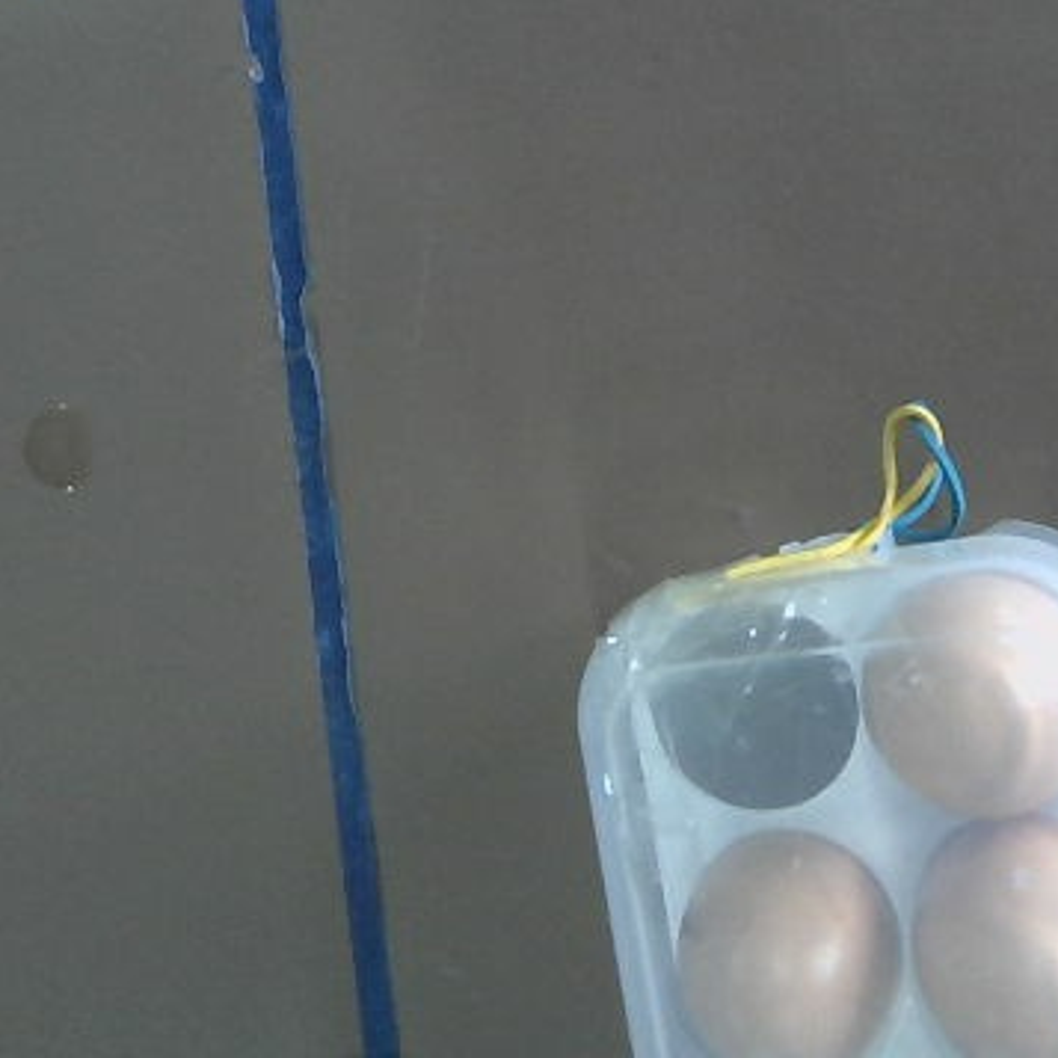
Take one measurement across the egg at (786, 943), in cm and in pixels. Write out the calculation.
True span ≈ 4.1 cm
Edge pixels: (680, 943), (899, 943)
Apparent span = 899 - 680 = 219 px
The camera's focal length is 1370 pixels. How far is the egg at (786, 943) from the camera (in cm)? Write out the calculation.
Distance = focal length * true span / apparent span = 1370 * 4.1 / 219 = 25.6 cm
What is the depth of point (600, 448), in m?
0.319
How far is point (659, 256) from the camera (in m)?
0.313
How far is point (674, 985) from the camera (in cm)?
26.4
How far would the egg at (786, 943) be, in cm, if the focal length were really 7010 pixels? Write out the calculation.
Distance = focal length * true span / apparent span = 7010 * 4.1 / 219 = 131.2 cm
